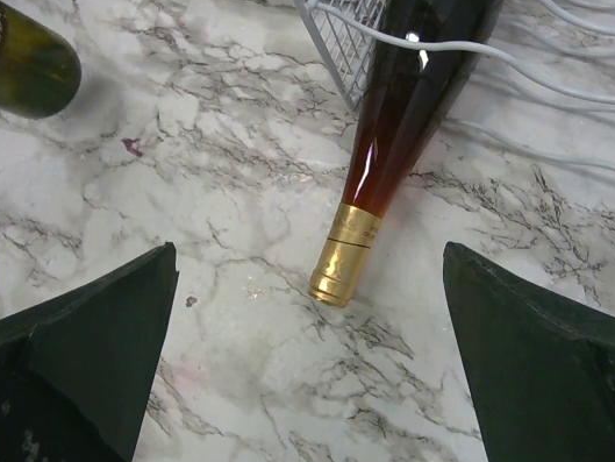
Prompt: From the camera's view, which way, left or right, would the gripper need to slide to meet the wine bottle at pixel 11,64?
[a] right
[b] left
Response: b

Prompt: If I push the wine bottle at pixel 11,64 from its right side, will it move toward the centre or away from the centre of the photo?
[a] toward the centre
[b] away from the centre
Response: b

